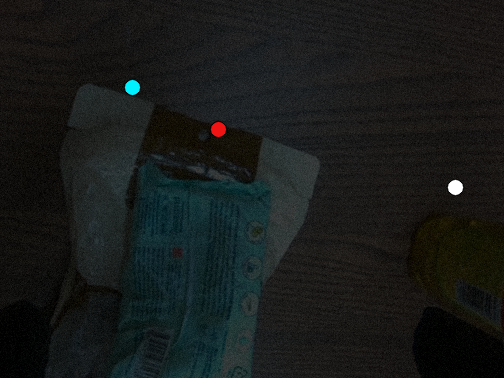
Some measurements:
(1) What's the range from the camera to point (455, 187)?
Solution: about 0.282 meters
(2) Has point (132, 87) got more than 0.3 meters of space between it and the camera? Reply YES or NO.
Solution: NO
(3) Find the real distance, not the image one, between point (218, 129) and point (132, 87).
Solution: about 0.057 meters
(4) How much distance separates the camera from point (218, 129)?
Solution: about 0.232 meters
